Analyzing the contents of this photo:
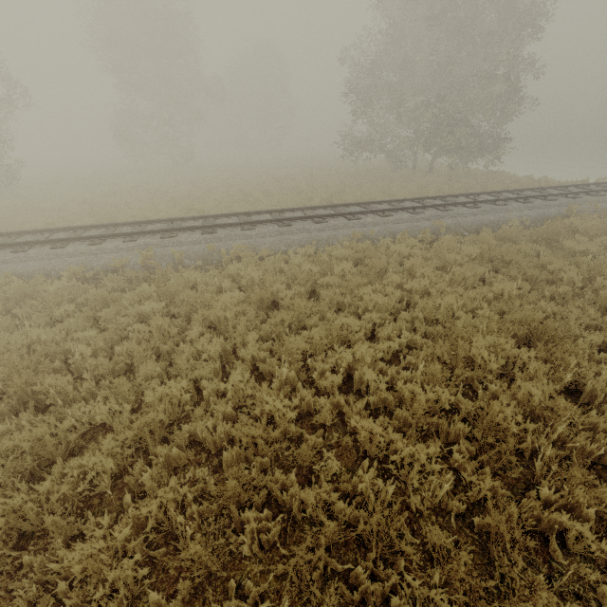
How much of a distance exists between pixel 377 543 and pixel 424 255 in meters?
8.11

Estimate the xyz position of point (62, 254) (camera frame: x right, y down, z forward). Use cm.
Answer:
(-759, -154, 955)

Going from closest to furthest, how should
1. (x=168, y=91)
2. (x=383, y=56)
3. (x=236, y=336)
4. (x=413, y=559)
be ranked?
1. (x=413, y=559)
2. (x=236, y=336)
3. (x=383, y=56)
4. (x=168, y=91)

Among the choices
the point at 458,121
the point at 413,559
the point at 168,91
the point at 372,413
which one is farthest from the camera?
the point at 168,91

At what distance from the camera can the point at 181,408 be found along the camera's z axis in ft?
15.0

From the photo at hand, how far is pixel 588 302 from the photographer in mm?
7012

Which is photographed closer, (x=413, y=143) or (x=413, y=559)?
(x=413, y=559)

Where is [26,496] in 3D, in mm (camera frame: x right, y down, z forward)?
(-2876, 2001, 3146)

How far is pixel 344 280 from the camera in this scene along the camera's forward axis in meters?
8.21

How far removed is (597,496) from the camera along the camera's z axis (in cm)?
326

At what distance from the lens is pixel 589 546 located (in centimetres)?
314

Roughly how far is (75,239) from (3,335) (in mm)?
5484

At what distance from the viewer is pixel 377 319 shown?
6.41 m

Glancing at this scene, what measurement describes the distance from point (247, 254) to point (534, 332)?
7.57 m

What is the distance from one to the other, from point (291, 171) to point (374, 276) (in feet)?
76.3

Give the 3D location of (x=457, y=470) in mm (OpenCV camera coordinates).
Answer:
(1965, 2134, 3869)

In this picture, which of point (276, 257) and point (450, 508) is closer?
point (450, 508)

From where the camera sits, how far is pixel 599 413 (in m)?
4.51

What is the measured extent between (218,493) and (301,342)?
7.91ft

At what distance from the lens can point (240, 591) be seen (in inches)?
115

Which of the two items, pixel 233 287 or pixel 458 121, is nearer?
pixel 233 287

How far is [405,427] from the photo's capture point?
174 inches

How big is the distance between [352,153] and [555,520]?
2449 cm
